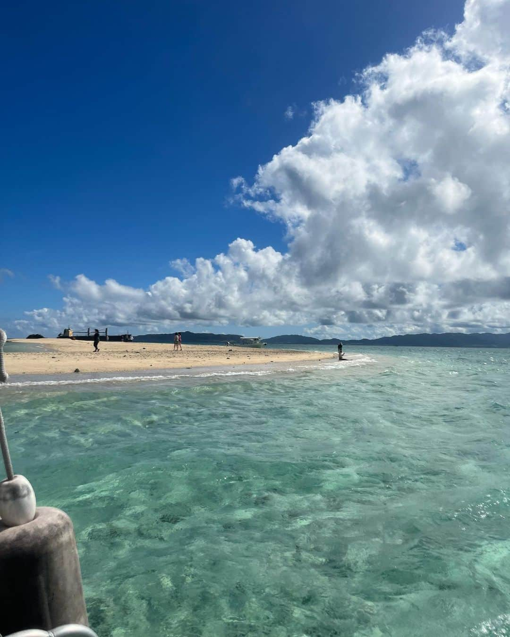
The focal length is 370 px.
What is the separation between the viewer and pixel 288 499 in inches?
326

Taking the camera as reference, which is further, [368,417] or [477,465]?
[368,417]

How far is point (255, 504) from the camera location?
805 centimetres

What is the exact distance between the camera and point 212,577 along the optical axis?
5.60m

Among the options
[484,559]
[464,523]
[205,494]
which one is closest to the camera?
[484,559]

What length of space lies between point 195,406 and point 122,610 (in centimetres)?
1368

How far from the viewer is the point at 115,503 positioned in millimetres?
8047

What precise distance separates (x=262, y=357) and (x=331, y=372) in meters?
23.9

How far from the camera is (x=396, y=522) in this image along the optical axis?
23.6 feet

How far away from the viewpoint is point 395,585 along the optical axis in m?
5.42

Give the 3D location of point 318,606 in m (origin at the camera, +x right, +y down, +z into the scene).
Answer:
(0.85, 3.85, 4.99)

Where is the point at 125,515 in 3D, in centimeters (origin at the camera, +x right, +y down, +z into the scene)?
(-260, 396, 752)

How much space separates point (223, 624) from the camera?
4688mm

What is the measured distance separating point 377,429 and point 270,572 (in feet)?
32.3

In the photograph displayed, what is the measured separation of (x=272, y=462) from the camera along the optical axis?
1056 cm

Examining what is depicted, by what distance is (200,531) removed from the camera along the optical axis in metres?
6.94

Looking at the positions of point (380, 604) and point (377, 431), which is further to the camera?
point (377, 431)

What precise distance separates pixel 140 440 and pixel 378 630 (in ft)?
31.6

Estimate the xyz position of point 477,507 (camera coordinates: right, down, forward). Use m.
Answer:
(4.71, 4.01, 7.92)

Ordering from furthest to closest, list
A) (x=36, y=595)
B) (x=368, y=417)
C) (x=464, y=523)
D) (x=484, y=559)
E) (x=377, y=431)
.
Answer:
(x=368, y=417) → (x=377, y=431) → (x=464, y=523) → (x=484, y=559) → (x=36, y=595)

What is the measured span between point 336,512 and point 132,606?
428 centimetres

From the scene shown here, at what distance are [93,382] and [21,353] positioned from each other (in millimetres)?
32530

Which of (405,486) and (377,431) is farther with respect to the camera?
(377,431)
